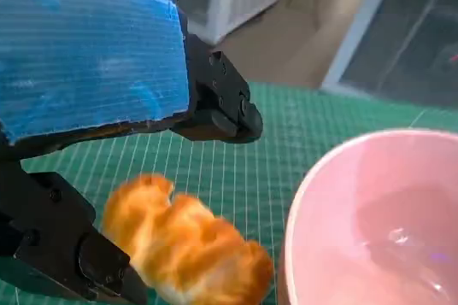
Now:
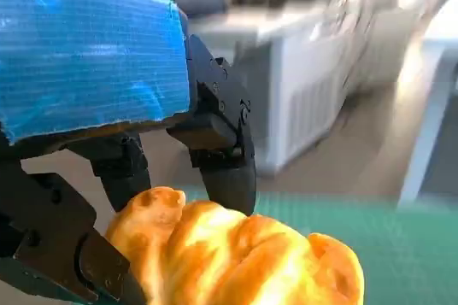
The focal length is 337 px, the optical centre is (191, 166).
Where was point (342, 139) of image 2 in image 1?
[286, 12]
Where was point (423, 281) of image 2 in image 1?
[306, 152]
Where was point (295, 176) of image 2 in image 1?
[234, 47]
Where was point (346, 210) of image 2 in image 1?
[260, 87]
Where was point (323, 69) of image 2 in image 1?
out of view
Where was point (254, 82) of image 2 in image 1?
out of view
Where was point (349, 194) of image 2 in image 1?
[282, 70]
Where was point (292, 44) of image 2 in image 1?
out of view
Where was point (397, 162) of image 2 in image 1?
[332, 42]
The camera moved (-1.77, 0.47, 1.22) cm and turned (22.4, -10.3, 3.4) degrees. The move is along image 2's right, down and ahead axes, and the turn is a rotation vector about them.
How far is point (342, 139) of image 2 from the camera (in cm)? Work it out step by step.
In image 1: (286, 12)
Lens distortion: small
Corrected for the turn = (286, 12) rotated by (-22.4, 10.3, -3.4) degrees = (338, 142)
Shift in x = 338 − 342 = -4 px, too small to triangulate
Depth by eye ≈ 172.2 cm
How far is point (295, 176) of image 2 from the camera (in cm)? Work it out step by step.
In image 1: (234, 47)
Lens distortion: small
Corrected for the turn = (234, 47) rotated by (-22.4, 10.3, -3.4) degrees = (291, 178)
Shift in x = 291 − 295 = -4 px, too small to triangulate
Depth by eye ≈ 145.7 cm
